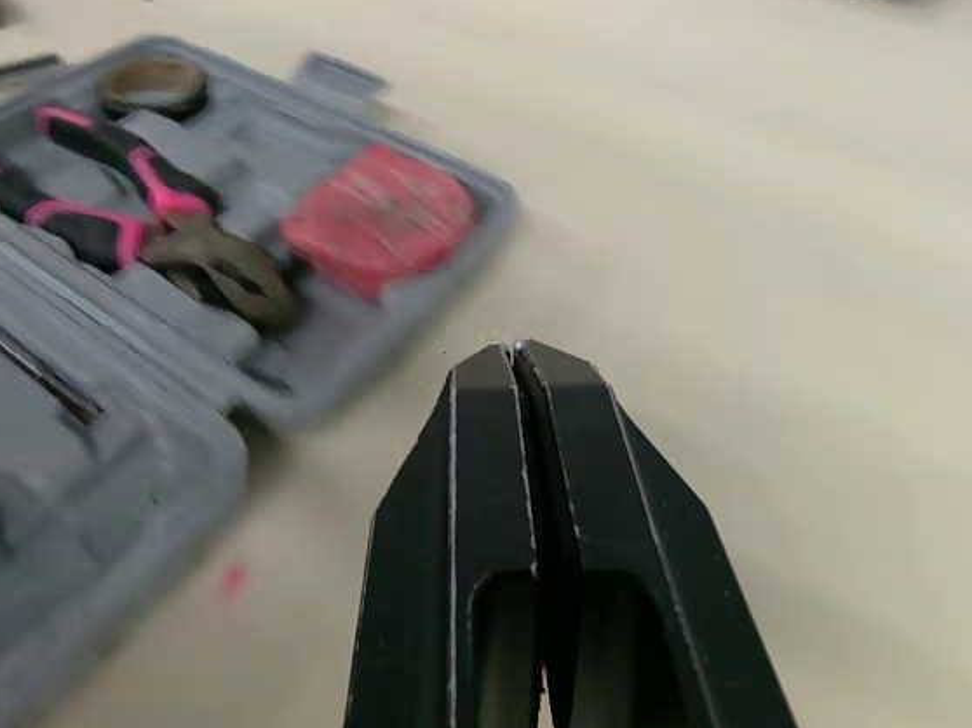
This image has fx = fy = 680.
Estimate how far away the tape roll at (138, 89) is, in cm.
26.9
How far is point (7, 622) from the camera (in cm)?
14.7
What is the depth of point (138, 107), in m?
0.27
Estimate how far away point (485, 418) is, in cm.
7.3
